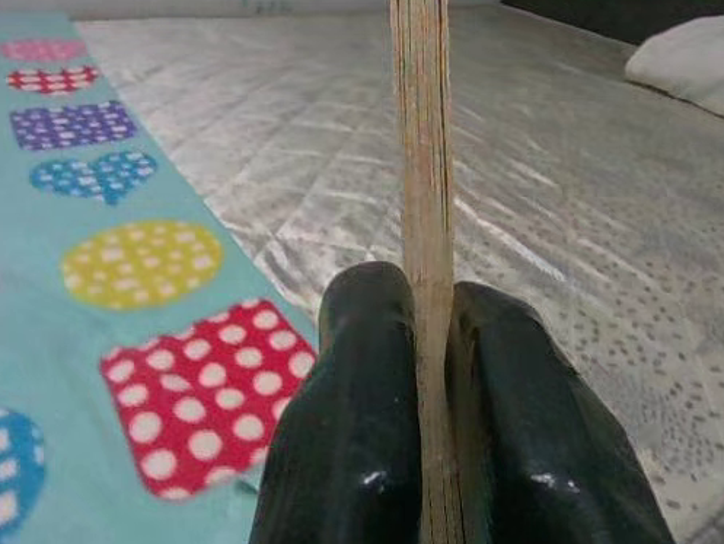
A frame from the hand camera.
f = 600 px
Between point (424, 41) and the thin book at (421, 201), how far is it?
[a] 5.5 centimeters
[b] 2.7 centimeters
b
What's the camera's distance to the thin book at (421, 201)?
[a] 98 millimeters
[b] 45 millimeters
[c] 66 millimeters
a
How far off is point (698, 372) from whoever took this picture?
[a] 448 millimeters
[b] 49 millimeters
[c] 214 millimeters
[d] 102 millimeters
a
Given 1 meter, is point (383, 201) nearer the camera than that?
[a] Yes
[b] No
a
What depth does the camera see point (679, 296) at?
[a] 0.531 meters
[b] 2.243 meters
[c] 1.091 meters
a
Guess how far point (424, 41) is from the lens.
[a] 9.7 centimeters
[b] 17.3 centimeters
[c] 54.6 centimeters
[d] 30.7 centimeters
a
